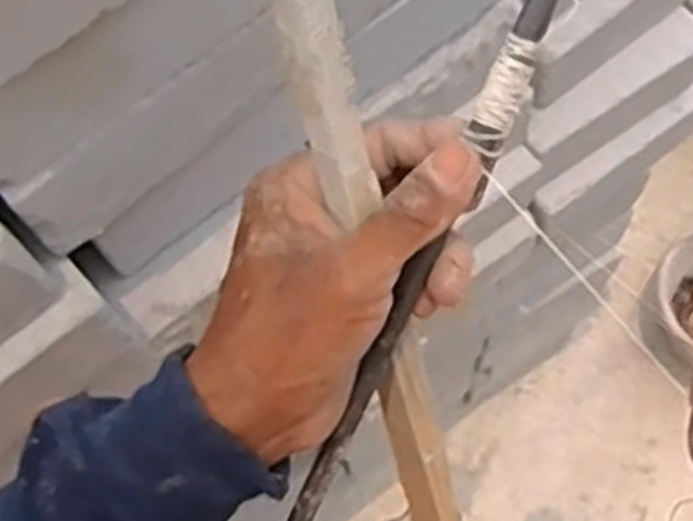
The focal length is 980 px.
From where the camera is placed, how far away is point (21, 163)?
1.482ft

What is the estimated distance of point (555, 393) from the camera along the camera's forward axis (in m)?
1.496

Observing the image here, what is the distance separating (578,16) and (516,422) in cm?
87.9

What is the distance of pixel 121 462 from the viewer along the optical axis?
0.341 metres

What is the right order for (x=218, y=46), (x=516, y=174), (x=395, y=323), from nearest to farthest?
(x=395, y=323), (x=218, y=46), (x=516, y=174)

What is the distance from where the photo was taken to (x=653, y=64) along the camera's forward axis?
2.680 ft

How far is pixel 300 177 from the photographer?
355 mm

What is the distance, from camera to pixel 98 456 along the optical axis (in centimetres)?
34.3

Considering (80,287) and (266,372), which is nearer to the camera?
(266,372)

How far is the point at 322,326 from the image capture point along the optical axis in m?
0.323

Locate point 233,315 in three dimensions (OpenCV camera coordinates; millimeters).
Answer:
(-38, 19, 339)

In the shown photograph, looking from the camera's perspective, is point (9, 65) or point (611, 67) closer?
point (9, 65)

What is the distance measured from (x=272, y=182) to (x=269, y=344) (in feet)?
0.206

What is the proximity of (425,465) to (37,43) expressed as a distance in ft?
0.772

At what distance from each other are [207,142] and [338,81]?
23.7 centimetres

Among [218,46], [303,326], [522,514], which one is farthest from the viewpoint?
[522,514]

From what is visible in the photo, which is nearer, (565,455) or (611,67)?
(611,67)

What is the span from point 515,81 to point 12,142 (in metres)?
0.225

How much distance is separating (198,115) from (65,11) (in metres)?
0.135

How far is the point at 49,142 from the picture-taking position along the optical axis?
1.489 ft

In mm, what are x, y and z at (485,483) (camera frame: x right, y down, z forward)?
(213, 340, 1490)

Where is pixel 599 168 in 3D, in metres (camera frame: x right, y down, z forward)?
(0.229, -0.083, 0.874)

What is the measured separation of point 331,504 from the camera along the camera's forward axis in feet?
4.825
